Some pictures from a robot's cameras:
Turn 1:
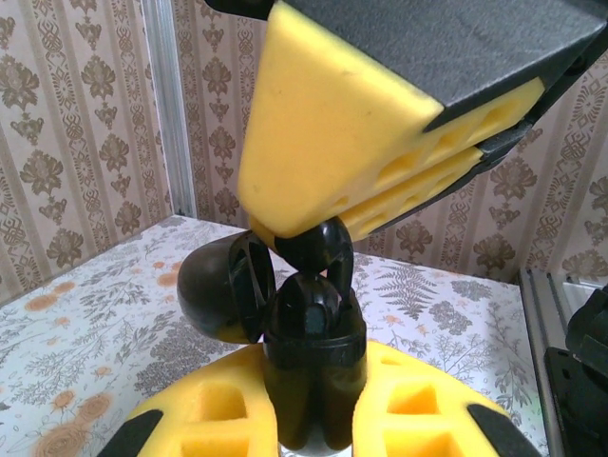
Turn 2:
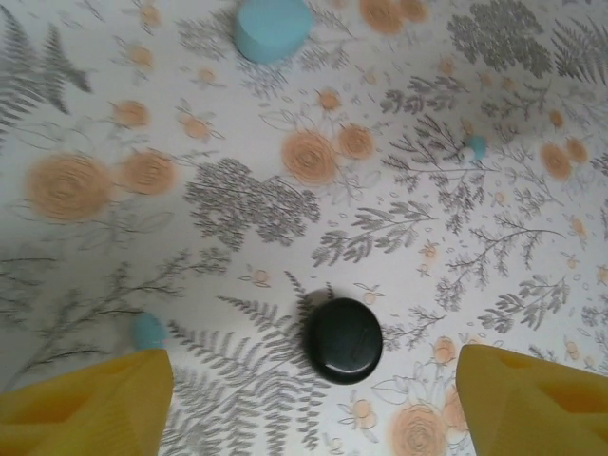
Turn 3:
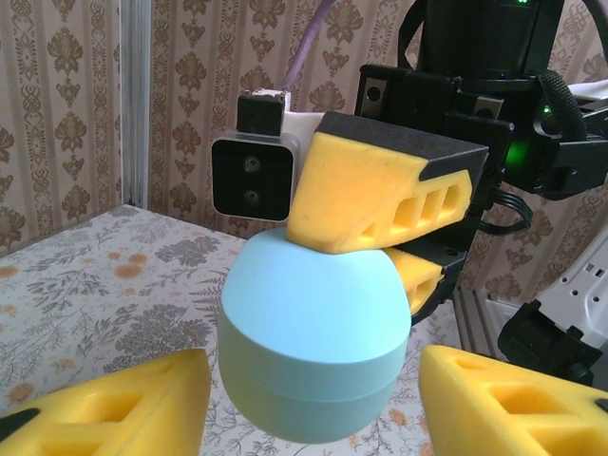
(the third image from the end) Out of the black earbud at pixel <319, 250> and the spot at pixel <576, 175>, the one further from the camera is the spot at pixel <576, 175>.
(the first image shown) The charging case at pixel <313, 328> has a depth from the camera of 6.6 centimetres.
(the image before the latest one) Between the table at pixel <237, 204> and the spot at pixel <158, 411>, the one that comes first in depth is the spot at pixel <158, 411>.
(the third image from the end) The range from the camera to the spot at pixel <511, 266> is 65.6 centimetres.
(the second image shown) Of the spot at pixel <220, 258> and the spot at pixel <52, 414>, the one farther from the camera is the spot at pixel <220, 258>.
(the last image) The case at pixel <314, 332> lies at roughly 6.6 centimetres from the camera.
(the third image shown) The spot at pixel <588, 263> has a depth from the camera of 37.5 centimetres.
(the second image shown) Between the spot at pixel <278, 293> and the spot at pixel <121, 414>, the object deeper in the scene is the spot at pixel <278, 293>.
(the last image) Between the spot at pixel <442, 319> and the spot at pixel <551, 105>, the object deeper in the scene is the spot at pixel <442, 319>.
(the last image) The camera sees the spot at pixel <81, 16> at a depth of 61.7 centimetres.
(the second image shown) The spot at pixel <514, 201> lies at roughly 32.1 centimetres from the camera.
